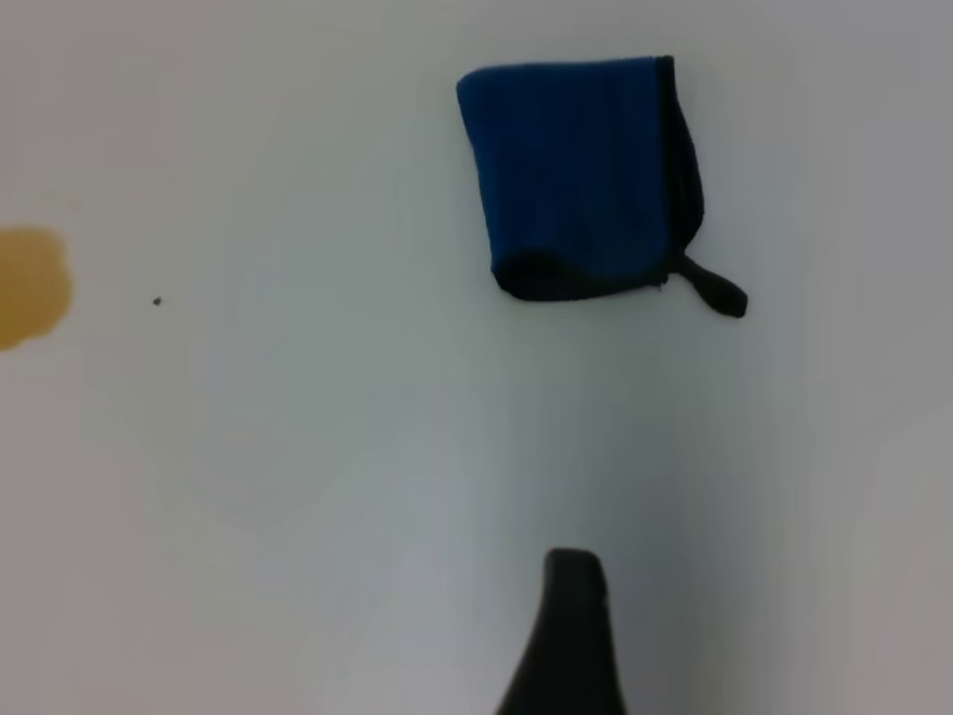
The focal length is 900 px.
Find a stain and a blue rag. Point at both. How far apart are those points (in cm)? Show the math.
Stain: pixel (34, 274), depth ≈ 46.5 cm
Blue rag: pixel (587, 167), depth ≈ 45.5 cm
Difference across the image ≈ 28.5 cm
Depth difference = 46.5 − 45.5 = 1.0 cm
Straight-line distance = √(difference across the image² + depth difference²) = √(28.5² + 1.0²) = 28.5 cm
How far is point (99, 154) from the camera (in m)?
0.478
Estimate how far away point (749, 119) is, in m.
0.476
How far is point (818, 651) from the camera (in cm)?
42.1
